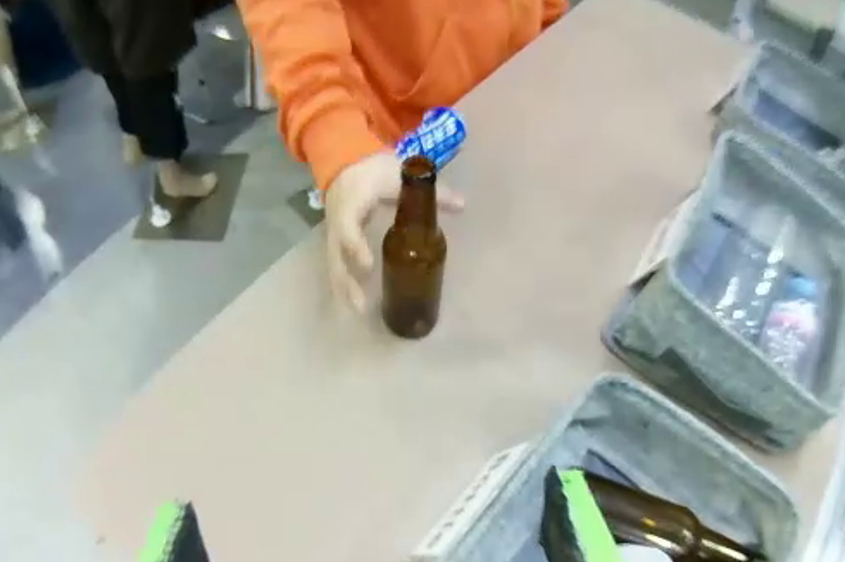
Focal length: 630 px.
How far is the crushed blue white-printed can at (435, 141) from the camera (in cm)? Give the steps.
Physical span: about 4.9 cm
Opposite edges: (420, 126), (450, 157)
Span in pixels = sqrt((450 - 420)^2 + (157 - 126)^2) = 43 px
Distance from the camera = focal length * physical span / span in pixels = 630 * 4.9 / 43 = 71.8 cm
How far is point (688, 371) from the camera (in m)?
0.488
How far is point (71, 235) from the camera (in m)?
1.874
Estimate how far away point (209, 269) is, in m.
1.759
